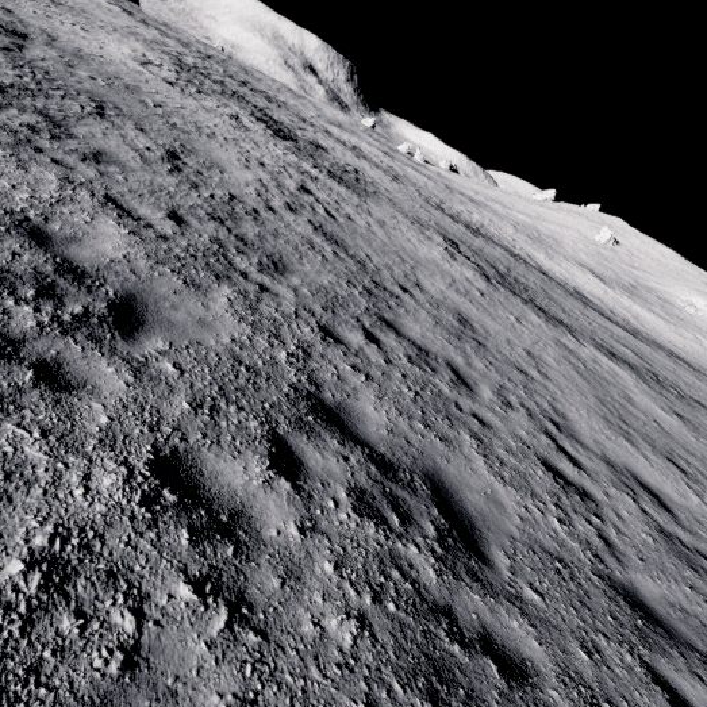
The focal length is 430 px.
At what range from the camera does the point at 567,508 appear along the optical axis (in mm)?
5945

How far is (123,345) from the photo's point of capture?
4.15 meters

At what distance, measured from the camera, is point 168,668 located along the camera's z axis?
206cm

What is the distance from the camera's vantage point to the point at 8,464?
8.39 ft

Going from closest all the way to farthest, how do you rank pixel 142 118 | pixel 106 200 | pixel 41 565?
pixel 41 565 < pixel 106 200 < pixel 142 118

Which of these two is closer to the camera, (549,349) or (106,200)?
(106,200)

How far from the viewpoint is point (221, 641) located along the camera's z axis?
2287 millimetres

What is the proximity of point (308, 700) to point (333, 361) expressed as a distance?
4.32m

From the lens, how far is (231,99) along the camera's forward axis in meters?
28.9

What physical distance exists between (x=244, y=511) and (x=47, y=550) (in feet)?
4.06

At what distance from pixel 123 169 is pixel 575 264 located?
5041 centimetres

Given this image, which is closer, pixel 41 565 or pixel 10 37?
pixel 41 565

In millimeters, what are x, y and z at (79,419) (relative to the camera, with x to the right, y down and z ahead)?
(-2035, 496, 3114)

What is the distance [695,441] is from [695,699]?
468 inches

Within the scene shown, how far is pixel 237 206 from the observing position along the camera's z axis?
407 inches

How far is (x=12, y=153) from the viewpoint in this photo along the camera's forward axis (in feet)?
22.2

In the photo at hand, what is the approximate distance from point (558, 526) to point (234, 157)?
46.8ft

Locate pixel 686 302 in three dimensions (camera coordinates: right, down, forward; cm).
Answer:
(3852, -579, 5200)

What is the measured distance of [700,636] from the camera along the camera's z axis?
4928 mm

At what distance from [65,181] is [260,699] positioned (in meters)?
7.66

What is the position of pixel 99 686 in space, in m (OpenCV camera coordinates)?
(-1.17, 1.53, 1.87)

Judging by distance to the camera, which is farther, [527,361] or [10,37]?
[10,37]

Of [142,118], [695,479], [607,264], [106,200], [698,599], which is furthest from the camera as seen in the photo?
[607,264]
